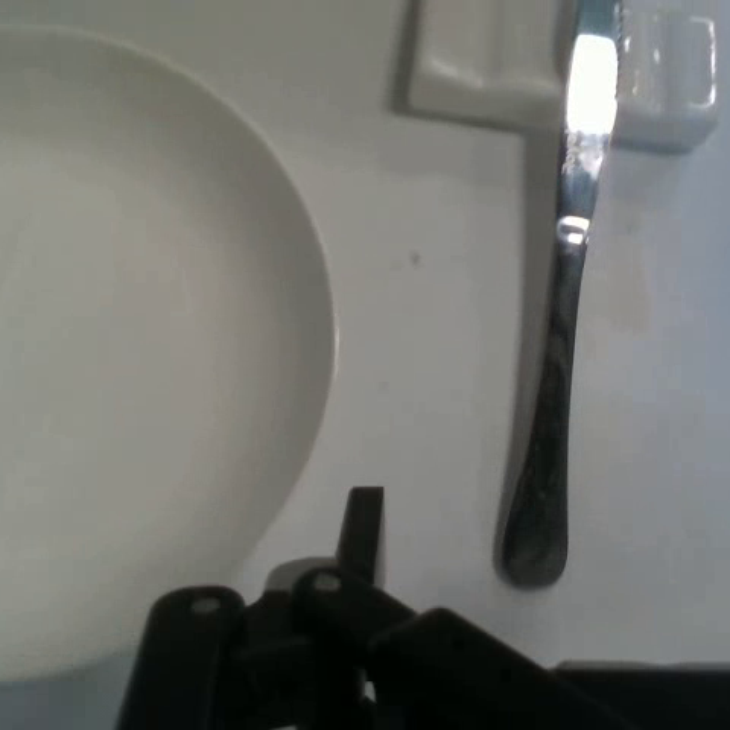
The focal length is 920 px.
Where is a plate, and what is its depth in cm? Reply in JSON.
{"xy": [131, 342], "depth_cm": 28.4}
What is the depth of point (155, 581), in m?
0.259
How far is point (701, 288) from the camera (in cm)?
31.9
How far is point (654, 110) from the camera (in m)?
0.307
